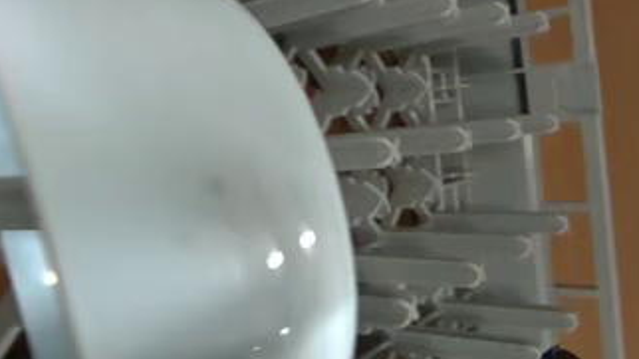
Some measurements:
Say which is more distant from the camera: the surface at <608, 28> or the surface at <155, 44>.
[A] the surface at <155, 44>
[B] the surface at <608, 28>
B
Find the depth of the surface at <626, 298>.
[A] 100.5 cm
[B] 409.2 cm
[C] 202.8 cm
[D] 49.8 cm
D
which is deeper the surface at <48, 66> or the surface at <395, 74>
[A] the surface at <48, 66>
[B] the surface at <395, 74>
B
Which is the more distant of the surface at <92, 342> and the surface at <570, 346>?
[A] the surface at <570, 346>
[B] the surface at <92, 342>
A
